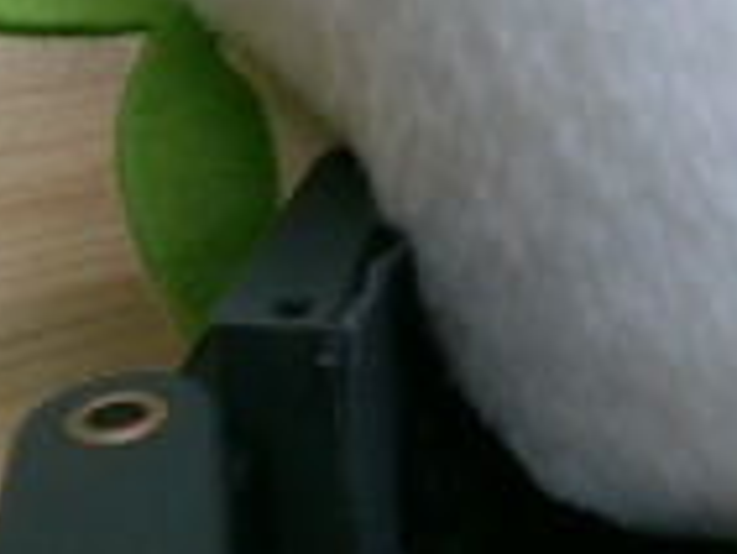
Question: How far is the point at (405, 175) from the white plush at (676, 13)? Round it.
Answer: approx. 2 cm

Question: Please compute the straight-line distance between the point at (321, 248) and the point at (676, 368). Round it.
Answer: approx. 3 cm

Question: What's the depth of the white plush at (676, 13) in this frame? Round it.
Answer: approx. 8 cm

